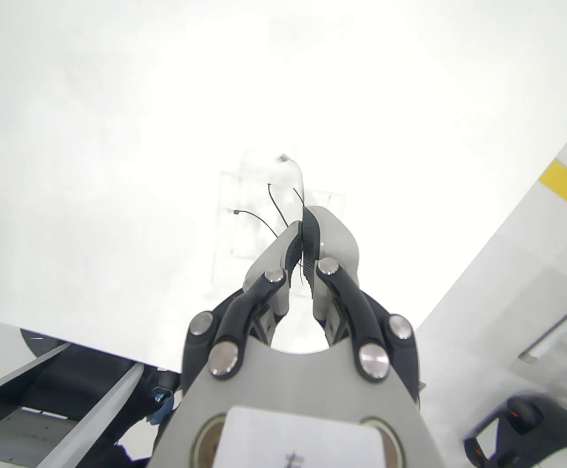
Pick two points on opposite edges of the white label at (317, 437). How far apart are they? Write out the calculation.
Physical size ≈ 3.5 cm
Opposite edges: (220, 437), (382, 437)
Size in pixels = 382 - 220 = 162 px
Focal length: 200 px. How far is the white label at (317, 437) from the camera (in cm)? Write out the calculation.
Distance from the camera = focal length * physical size / size in pixels = 200 * 3.5 / 162 = 4.3 cm
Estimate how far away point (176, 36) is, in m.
0.146
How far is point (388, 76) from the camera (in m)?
0.160
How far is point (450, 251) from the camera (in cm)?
20.9
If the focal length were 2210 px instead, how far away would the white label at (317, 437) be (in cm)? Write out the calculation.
Distance from the camera = focal length * physical size / size in pixels = 2210 * 3.5 / 162 = 47.7 cm
